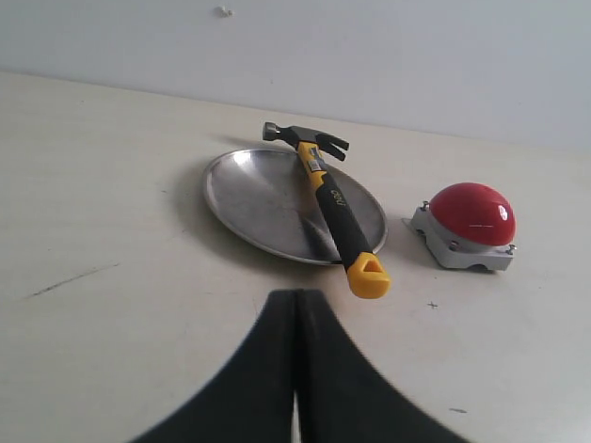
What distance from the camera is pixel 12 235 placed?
36.5 cm

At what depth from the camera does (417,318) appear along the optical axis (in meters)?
0.42

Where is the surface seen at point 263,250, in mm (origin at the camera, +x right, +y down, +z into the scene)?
(-30, 27, 433)

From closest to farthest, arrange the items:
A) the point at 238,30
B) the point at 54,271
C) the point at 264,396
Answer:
1. the point at 264,396
2. the point at 54,271
3. the point at 238,30

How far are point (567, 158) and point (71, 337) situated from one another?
0.93 meters

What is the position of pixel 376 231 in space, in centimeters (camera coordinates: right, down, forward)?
(8.6, 1.1, 48.8)

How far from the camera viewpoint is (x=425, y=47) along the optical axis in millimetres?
715

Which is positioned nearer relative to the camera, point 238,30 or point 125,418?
point 125,418

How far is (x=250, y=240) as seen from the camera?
1.363 ft

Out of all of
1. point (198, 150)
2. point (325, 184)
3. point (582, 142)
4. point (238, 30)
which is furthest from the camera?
point (582, 142)

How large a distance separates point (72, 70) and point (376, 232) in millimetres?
445

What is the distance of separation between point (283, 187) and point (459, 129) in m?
0.46

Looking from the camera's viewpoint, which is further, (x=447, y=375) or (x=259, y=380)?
(x=447, y=375)

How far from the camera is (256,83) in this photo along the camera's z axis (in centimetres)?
67.8

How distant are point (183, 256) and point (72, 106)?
0.28m

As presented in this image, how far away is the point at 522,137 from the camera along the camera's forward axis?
0.90 meters

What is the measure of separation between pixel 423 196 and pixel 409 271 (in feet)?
0.57

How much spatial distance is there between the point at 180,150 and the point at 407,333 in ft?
1.06

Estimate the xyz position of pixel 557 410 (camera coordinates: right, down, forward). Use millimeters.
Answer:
(207, 149, 377)

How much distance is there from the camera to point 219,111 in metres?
0.66

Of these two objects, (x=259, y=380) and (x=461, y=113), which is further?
(x=461, y=113)

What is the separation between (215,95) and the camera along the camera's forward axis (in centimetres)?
67.3

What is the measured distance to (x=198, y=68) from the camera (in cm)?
64.0
